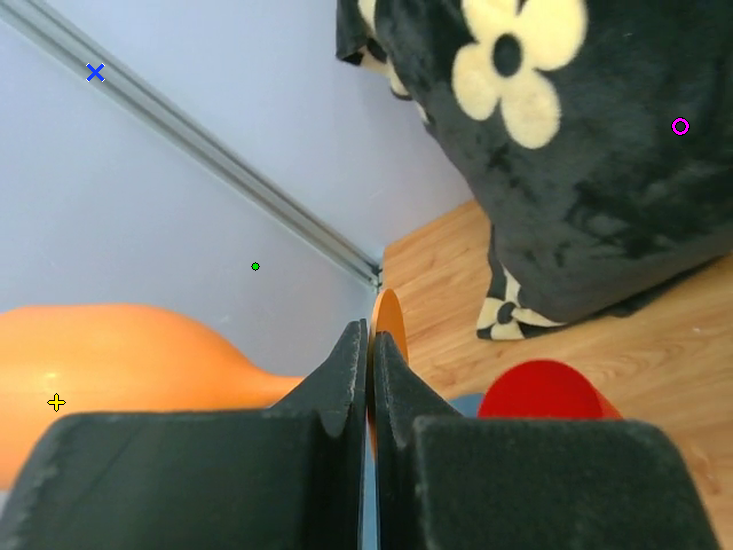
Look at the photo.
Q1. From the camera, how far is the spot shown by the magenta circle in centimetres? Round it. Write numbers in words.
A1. twenty-seven centimetres

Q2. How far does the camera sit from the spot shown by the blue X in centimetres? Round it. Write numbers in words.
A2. fifty-one centimetres

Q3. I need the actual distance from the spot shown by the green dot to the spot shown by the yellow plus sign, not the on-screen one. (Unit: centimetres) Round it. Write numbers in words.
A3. forty-six centimetres

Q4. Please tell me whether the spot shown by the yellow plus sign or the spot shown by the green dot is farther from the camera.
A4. the spot shown by the green dot

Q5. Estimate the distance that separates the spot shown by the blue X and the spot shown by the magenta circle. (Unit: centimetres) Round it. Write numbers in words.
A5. fifty-nine centimetres

